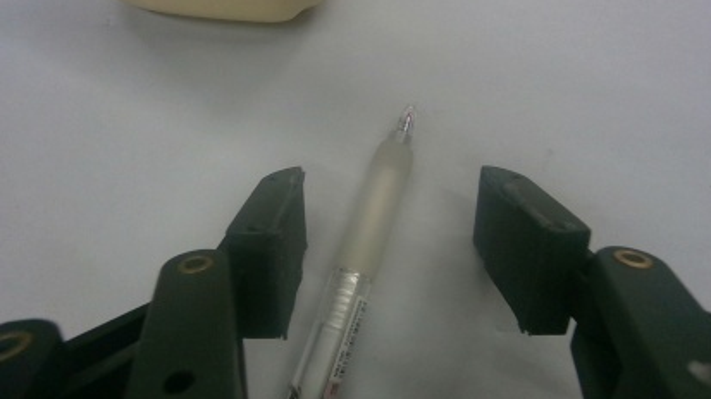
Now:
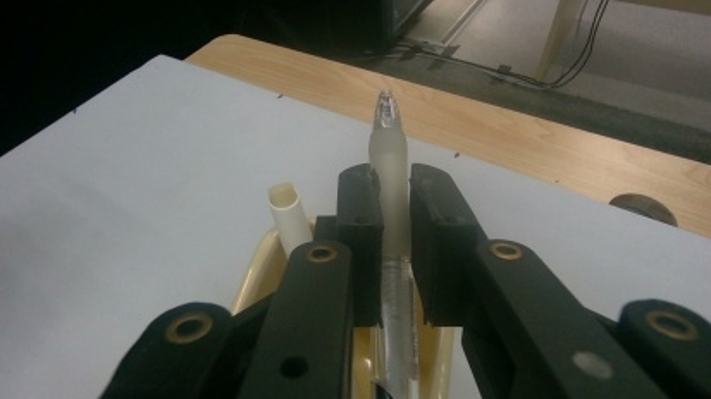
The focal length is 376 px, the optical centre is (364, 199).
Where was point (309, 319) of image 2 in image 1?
on the gripper
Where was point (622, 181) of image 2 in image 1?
out of view
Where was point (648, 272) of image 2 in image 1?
out of view
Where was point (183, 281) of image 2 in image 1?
out of view
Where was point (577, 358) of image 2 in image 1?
on the gripper
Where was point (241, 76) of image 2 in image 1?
out of view
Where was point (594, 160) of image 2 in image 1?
out of view
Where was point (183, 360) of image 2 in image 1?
on the gripper
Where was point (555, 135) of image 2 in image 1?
out of view
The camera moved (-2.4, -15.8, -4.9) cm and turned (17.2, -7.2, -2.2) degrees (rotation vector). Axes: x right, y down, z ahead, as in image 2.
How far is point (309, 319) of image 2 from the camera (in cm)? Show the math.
Same point in image 1: it moves with the camera, so can't triangulate
Depth by eye ≈ 5.9 cm
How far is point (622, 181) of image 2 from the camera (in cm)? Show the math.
Same point in image 1: out of view, so can't triangulate
Depth by eye ≈ 32.1 cm
